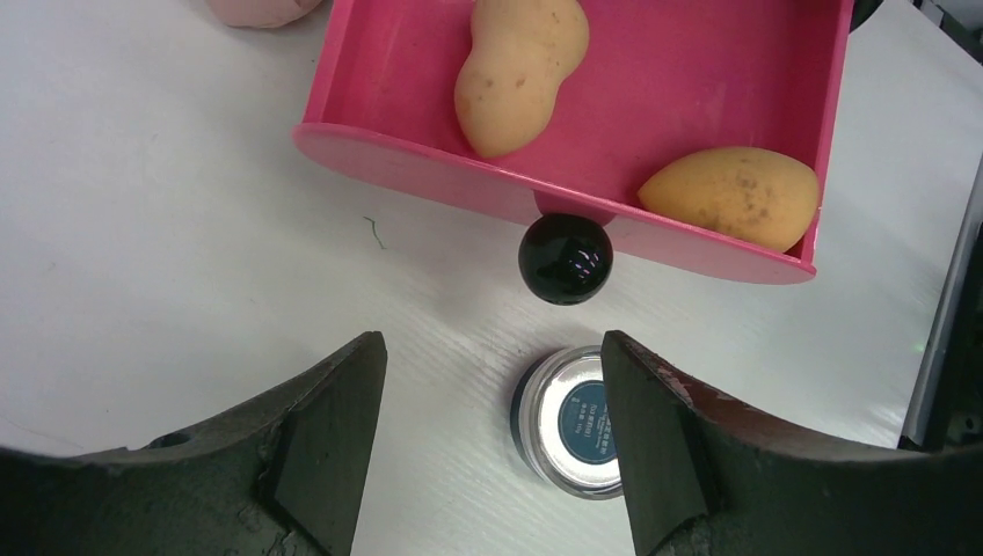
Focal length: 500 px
Would the shiny black knob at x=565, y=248 be narrow enough for fingers opened to 7 cm? yes
To reach the shiny black knob, which vertical direction in the picture must the round silver compact travel? up
